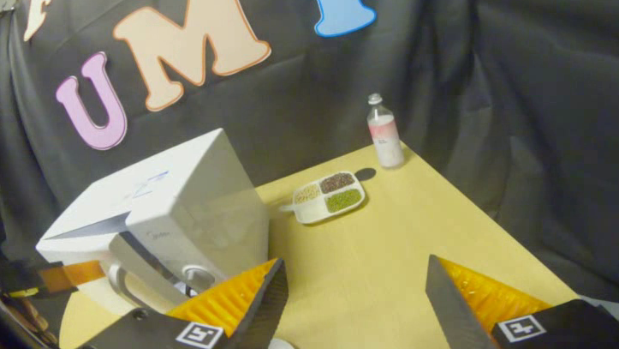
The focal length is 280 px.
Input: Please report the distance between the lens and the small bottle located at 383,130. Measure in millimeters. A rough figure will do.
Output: 542
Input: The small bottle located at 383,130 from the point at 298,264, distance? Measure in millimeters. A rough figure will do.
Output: 342
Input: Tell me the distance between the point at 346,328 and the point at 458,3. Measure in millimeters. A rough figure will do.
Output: 858
